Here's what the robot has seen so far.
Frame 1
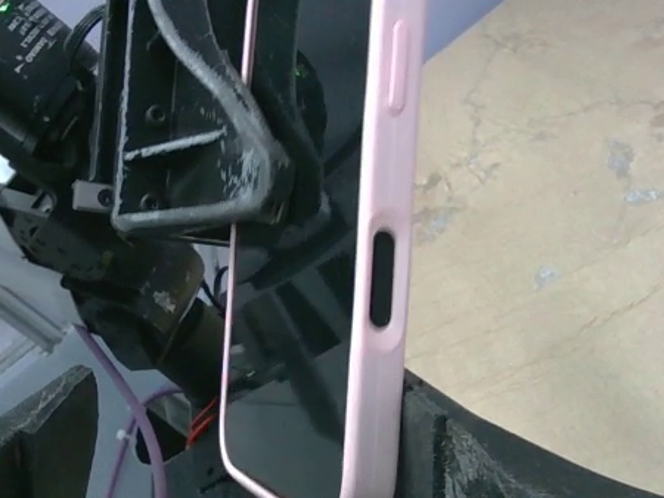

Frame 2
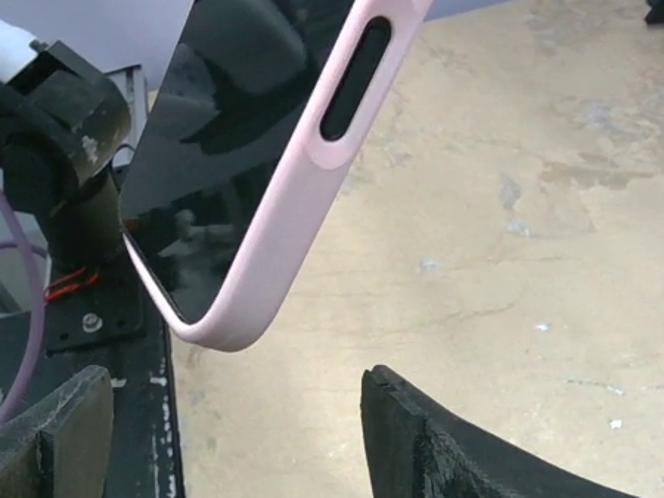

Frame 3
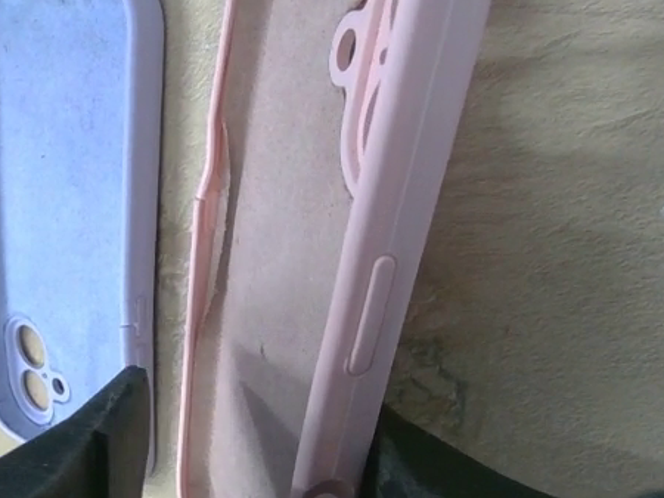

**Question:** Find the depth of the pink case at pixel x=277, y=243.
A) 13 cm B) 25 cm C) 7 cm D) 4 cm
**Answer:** A

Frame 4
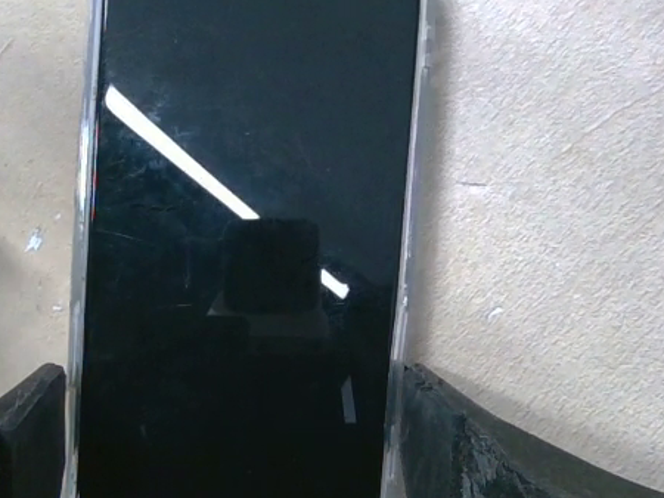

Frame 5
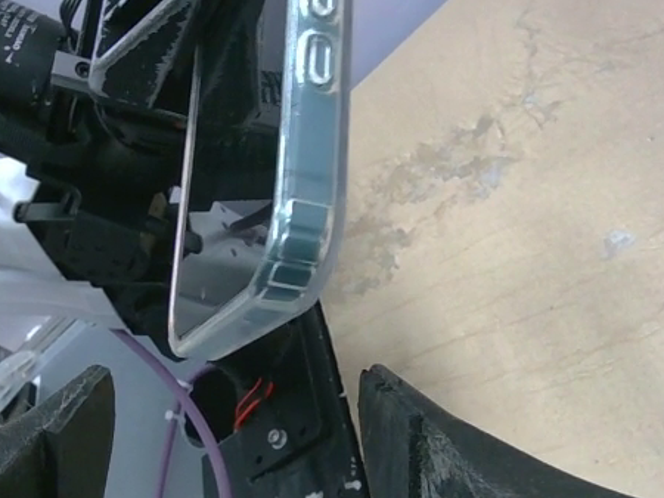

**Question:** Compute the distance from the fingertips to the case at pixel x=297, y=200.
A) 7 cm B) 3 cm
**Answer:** A

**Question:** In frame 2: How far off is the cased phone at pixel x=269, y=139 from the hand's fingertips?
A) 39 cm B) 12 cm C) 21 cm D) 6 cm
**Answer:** D

